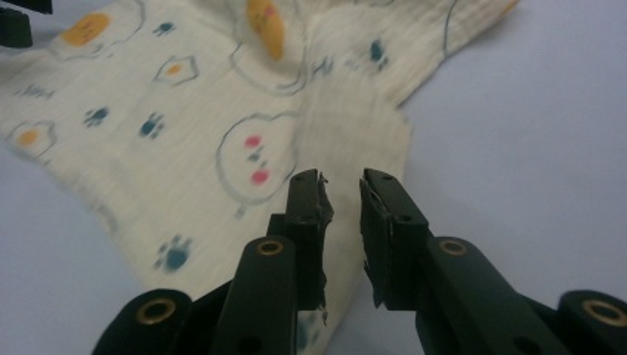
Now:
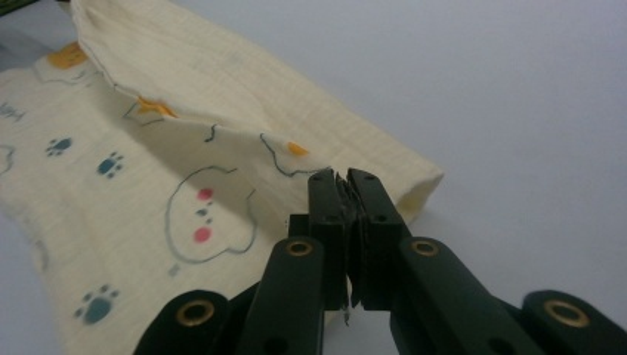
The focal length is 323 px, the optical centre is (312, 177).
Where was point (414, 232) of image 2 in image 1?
hidden
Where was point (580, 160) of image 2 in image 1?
[580, 134]
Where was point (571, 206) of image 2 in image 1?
[566, 192]
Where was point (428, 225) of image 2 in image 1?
hidden
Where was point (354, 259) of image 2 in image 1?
on the gripper
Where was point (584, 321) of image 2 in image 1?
on the gripper
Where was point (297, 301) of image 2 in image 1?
on the gripper
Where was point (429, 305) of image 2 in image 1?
on the gripper
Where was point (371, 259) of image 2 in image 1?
on the gripper
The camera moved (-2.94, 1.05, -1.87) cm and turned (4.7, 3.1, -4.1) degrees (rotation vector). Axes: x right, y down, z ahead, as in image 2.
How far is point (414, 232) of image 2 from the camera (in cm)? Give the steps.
Match in image 1: hidden, so can't triangulate
Depth ≈ 15.1 cm
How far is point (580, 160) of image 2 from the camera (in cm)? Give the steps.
Match in image 1: (580, 134)
Lens distortion: small
Corrected for the turn = (580, 134) rotated by (-4.7, -3.1, 4.1) degrees = (552, 180)
Disparity in x = 552 - 580 = -28 px
Pixels from centre = 552 - 312 = 240 px
Depth = (focal length × move right - pixels from centre × move ahead) / disparity = (323 × (-2.94) - 240 × (-1.87)) / (-28) = (-949.62 - (-448.8)) / (-28) = -500.82 / (-28) = 17.9 cm
